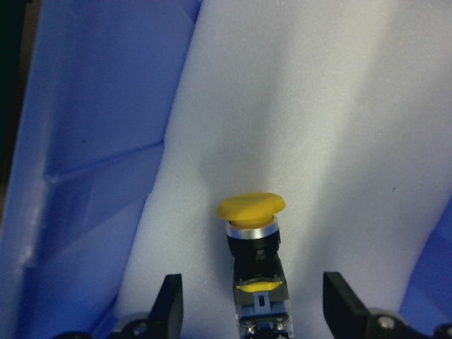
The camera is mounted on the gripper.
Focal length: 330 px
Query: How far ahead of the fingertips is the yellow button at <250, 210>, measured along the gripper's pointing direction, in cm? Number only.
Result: 1.9
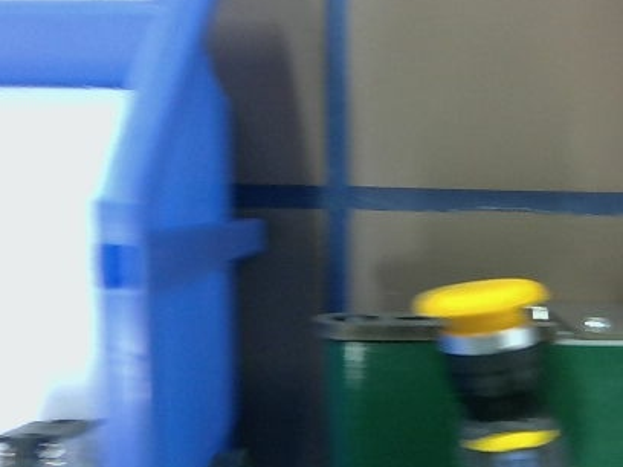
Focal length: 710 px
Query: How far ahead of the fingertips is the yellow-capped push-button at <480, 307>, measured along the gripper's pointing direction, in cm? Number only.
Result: 7.2
